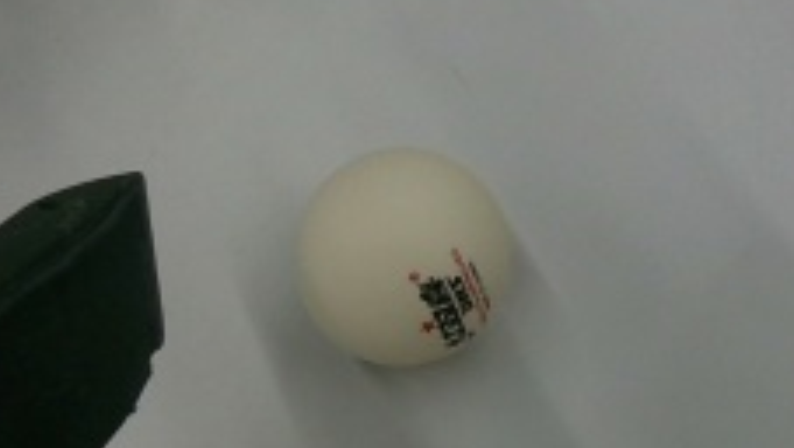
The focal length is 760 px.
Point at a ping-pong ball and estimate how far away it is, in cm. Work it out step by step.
Pixel: (407, 243)
Endpoints: (405, 152), (405, 365)
Size in pixels = 365 − 152 = 213 px
Actual size ≈ 3.7 cm
Depth = focal length × actual size / size in pixels = 760 × 3.7 / 213 = 13.2 cm
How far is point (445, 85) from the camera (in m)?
0.19
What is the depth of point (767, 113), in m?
0.19
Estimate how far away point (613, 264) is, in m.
0.17
